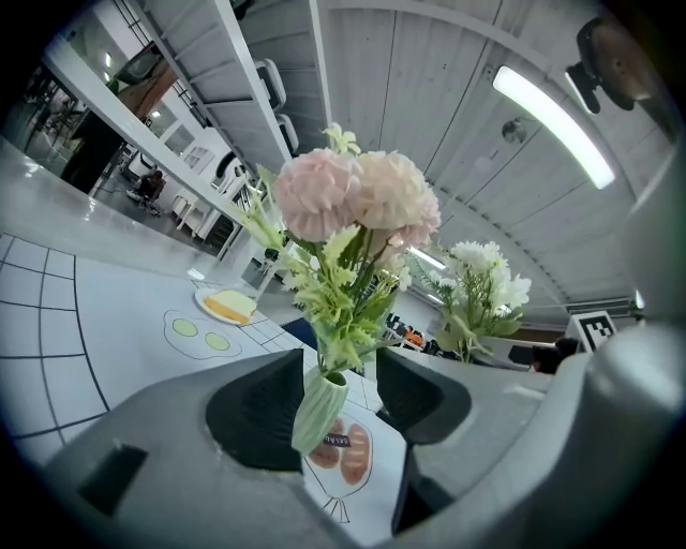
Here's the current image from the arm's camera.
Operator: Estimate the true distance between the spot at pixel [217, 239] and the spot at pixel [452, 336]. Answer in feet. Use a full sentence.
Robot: Taking depth into account, the spot at pixel [217, 239] and the spot at pixel [452, 336] are 13.5 feet apart.
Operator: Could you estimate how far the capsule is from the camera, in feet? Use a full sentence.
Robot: I don't see any capsule in this image.
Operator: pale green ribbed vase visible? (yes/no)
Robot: yes
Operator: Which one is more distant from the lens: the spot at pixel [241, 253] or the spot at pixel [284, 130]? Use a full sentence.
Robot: Of the spot at pixel [241, 253] and the spot at pixel [284, 130], the one sitting further away is the spot at pixel [241, 253].
